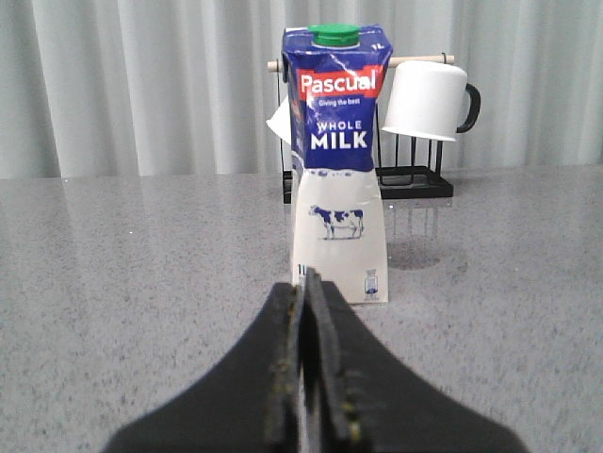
Input: How far apart are the spot at [413, 250] and the spot at [29, 257] in real space, point to point?
Output: Somewhere around 0.382 m.
Input: Does the spot at [437, 100] appear deeper in the image than the spot at [413, 250]? Return a boolean.
Output: True
Input: is the spot at [215, 387] further away than 0.1 m from cam
Return a boolean.
Output: False
Input: What's the extra depth of the spot at [29, 257] beyond the spot at [86, 343]?
Output: Depth difference is 0.149 m.
Input: Could you estimate how far the spot at [197, 330] is from the camera?
Output: Looks like 0.332 m.
Input: How far off is the spot at [235, 95] from whoever took this picture?
Output: The depth is 0.755 m.
Input: Measure how far the spot at [235, 95] and the spot at [437, 100] are from each other.
Output: 0.341 m or so.
